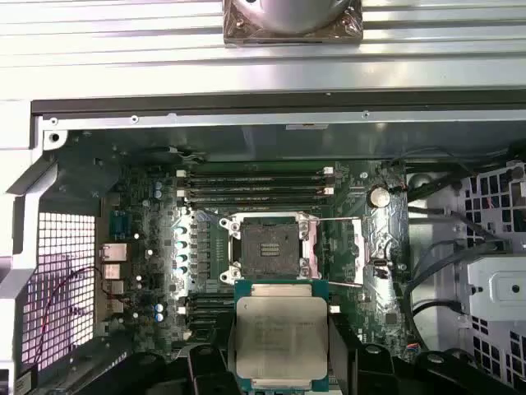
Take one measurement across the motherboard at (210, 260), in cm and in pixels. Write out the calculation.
True size ≈ 30.0 cm
Edge pixels: (104, 262), (408, 257)
Size in the image = √((408 - 104)² + (262 - 257)²) = 304 px
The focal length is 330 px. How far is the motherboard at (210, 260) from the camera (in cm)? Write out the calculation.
Depth = focal length · true size / size in the image = 330 · 30.0 / 304 = 32.6 cm
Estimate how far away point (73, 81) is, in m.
0.377
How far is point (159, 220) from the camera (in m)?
0.339
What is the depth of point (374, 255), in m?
0.332
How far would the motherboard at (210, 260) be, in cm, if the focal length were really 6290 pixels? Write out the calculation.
Depth = focal length · true size / size in the image = 6290 · 30.0 / 304 = 620.7 cm
